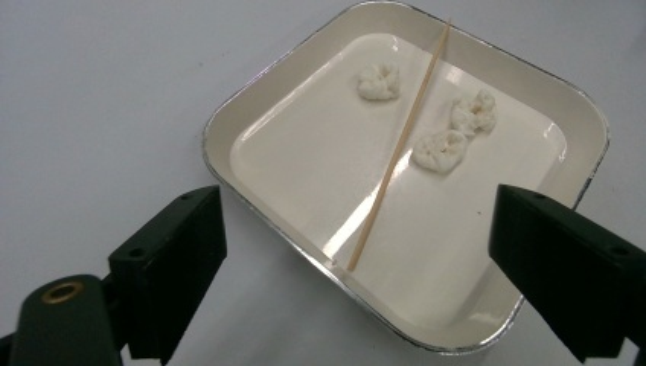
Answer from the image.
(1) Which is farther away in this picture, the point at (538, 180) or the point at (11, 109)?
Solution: the point at (11, 109)
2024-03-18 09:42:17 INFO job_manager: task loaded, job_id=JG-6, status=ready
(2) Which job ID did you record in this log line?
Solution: The job ID in the log line is JG-6.
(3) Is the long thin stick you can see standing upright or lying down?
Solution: Lying down
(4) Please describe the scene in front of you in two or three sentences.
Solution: A shallow off-white tray with rounded corners and a shiny metallic rim sits on a plain pale surface. Inside it are a thin wooden stick and three small, crumpled white tufts. Two black gripper fingers reach in from the left and right edges of the view.
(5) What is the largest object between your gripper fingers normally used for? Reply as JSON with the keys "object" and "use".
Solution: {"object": "tray", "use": "holding or carrying small items"}
